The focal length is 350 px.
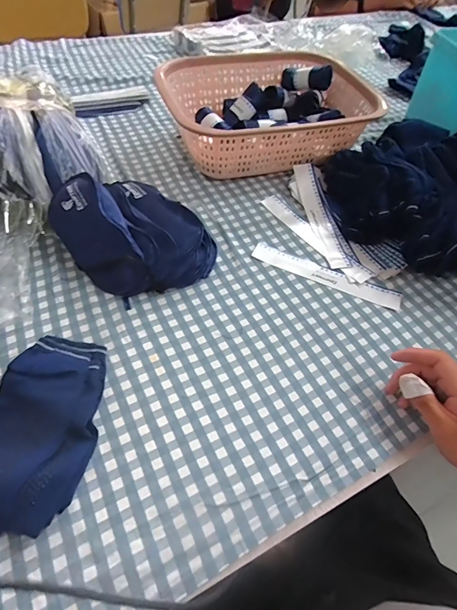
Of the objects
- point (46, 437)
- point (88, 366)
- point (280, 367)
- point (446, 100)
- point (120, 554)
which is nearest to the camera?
point (120, 554)

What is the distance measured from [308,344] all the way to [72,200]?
357 millimetres

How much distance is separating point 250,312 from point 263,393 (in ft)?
0.36

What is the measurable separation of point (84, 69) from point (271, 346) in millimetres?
820

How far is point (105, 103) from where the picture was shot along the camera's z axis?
74.1cm

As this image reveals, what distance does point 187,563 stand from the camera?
30.4cm

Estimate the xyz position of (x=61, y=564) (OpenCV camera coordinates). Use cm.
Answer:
(-14.2, 22.1, 29.7)

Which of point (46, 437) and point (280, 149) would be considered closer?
point (46, 437)

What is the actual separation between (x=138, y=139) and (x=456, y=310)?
0.62 metres

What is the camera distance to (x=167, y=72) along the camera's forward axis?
603mm

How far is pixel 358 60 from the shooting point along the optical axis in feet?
2.75

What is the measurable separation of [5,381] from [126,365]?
122 mm

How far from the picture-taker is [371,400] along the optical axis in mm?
404

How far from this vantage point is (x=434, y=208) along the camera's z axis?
18.60 inches

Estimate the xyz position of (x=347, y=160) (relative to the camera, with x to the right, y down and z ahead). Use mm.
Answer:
(192, -233, 562)

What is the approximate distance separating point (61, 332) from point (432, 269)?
20.25 inches

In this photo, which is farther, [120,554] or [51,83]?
[51,83]

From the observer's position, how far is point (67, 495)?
1.046ft

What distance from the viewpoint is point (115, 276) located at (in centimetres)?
45.4

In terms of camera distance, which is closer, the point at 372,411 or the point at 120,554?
the point at 120,554

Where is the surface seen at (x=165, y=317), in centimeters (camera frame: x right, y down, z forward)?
(-8.1, 1.6, 45.0)

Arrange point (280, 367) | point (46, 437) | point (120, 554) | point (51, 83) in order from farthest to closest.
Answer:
point (51, 83) > point (280, 367) > point (46, 437) > point (120, 554)

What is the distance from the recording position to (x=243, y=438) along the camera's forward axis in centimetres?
37.0
